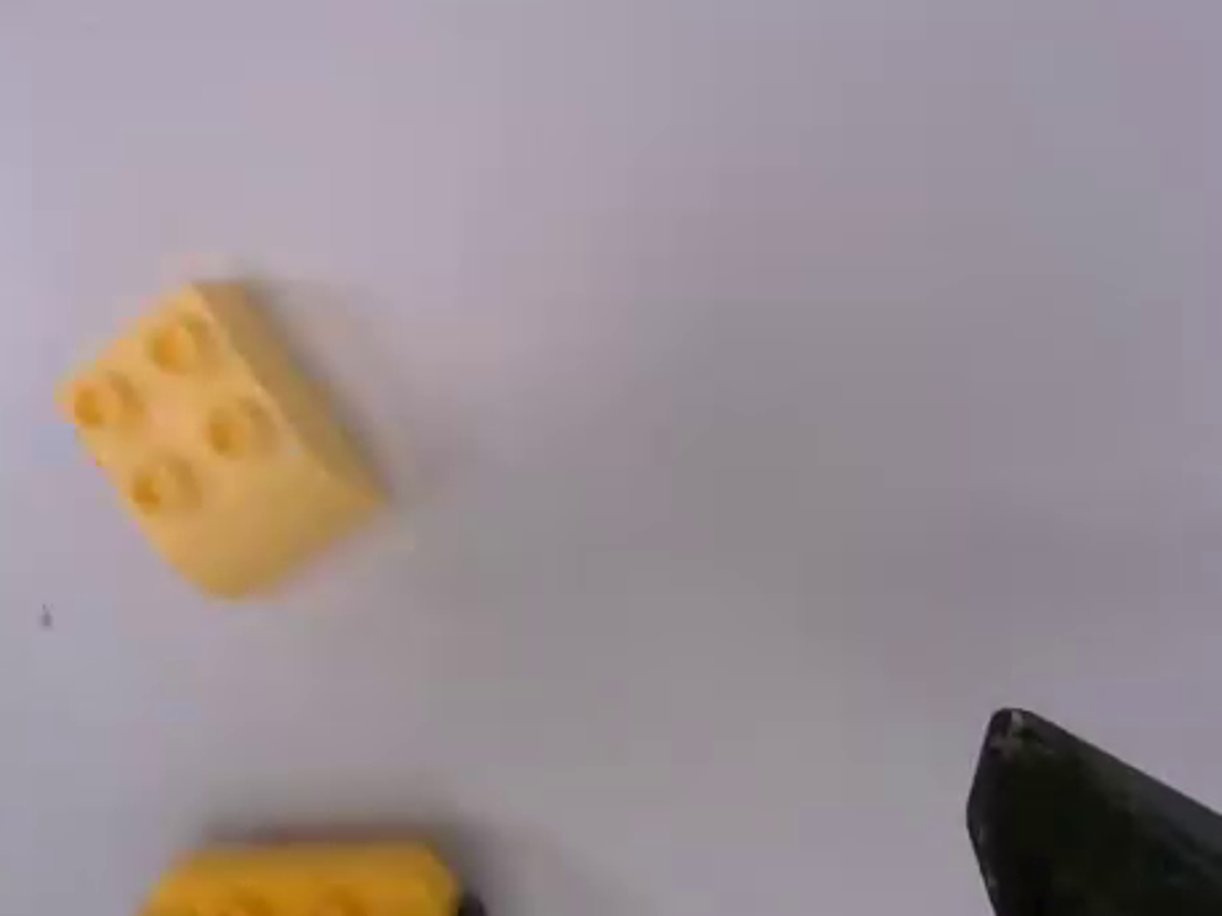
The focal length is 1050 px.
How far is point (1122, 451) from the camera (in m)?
0.16
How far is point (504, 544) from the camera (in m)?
0.17
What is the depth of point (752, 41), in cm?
16.0
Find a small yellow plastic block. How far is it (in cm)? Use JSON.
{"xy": [219, 440], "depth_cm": 15.9}
